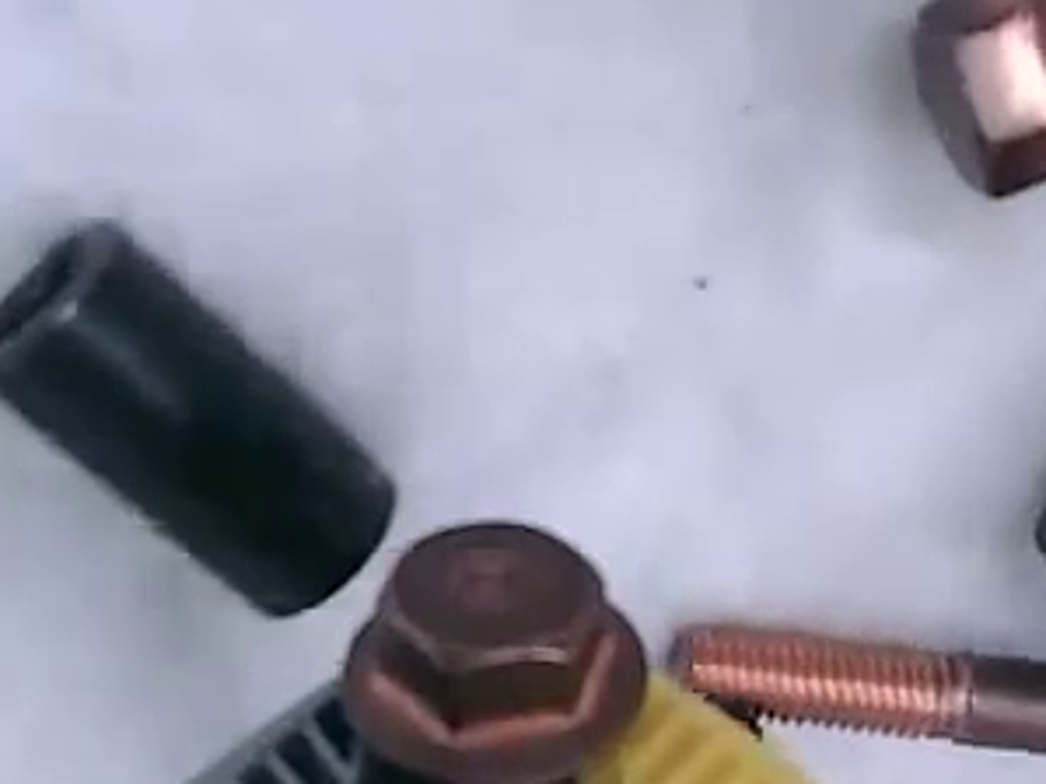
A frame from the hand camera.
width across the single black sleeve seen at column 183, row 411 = 1.6 cm
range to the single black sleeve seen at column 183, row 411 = 12.5 cm
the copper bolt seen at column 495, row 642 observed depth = 10.7 cm
